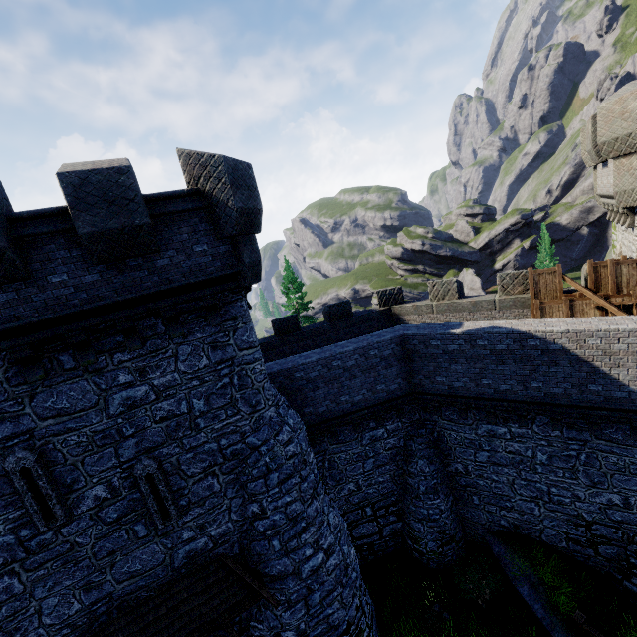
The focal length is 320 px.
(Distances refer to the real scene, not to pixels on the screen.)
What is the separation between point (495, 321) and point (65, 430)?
1315 centimetres

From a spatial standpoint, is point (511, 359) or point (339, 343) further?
point (339, 343)

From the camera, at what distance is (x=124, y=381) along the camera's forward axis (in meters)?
7.95

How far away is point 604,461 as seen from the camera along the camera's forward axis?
34.9 ft

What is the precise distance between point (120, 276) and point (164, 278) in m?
0.90

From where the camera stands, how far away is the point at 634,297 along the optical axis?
11.2m

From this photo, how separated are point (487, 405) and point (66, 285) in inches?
521

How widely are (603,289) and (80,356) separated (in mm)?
16944

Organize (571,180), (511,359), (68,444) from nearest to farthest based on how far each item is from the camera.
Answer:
(68,444) < (511,359) < (571,180)

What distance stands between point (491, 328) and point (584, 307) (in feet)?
14.2

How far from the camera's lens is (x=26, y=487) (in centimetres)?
723

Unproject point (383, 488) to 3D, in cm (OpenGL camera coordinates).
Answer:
(294, -764, -1434)

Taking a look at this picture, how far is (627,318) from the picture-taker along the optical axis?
368 inches

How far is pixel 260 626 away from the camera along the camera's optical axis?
1009cm

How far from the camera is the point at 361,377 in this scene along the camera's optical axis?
12.5 metres

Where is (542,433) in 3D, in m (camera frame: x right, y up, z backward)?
(8.04, -4.12, -11.41)

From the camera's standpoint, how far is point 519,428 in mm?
11797

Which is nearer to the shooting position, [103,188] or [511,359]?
[103,188]

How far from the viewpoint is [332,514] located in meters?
11.0

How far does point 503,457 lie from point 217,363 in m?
11.5

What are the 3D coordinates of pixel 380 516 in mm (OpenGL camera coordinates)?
(2853, -9062, -14609)

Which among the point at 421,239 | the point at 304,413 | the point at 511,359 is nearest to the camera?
the point at 511,359
